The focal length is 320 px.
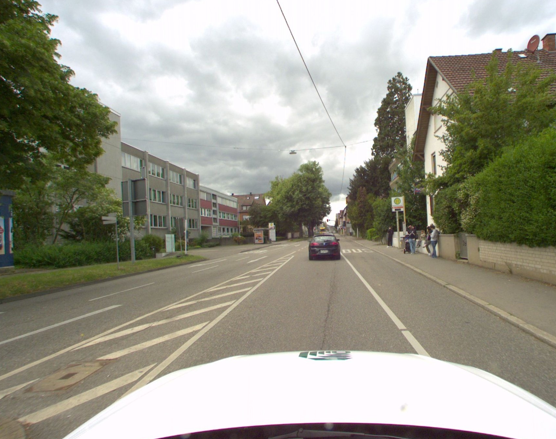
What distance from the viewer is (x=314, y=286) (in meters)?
8.09

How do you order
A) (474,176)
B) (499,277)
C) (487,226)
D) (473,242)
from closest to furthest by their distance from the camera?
1. (499,277)
2. (487,226)
3. (474,176)
4. (473,242)

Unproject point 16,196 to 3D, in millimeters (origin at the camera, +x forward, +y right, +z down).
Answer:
(19932, -14340, -1203)

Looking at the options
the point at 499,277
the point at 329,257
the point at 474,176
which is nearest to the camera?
the point at 499,277

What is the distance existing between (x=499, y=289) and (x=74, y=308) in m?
9.33

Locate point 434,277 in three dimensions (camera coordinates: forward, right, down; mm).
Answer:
(8473, 4524, 1644)

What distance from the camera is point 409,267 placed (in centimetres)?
1149

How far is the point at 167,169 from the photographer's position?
150 feet

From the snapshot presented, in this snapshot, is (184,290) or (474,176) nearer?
(184,290)

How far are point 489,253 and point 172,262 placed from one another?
56.8 feet

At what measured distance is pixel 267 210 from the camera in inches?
2935

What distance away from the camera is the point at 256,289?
8.06 m

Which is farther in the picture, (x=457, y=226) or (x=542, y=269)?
(x=457, y=226)

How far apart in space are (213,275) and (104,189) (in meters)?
16.9

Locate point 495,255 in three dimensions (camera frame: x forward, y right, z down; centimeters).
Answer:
(880, 666, 108)

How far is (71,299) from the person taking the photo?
924 centimetres

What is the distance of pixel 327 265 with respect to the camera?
13.2m

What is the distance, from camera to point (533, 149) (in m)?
6.46

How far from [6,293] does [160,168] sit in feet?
117

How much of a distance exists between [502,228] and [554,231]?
1912mm

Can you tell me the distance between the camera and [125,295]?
9.00 meters

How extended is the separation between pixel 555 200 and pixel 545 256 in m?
1.62

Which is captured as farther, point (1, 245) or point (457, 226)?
point (1, 245)
